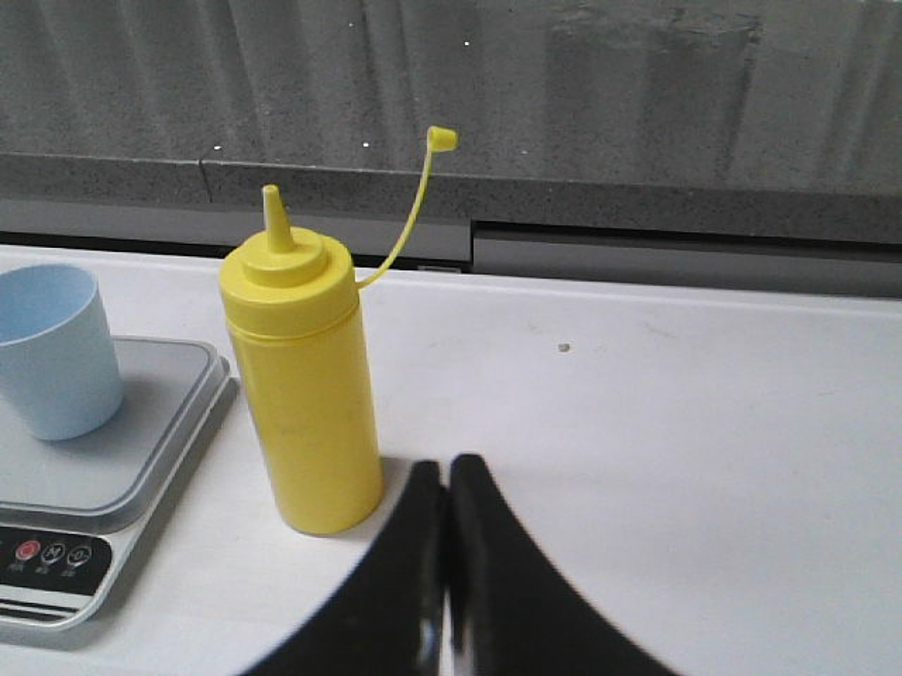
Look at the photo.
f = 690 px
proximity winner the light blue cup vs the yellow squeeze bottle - the yellow squeeze bottle
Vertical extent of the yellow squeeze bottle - 178mm
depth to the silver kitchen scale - 369mm
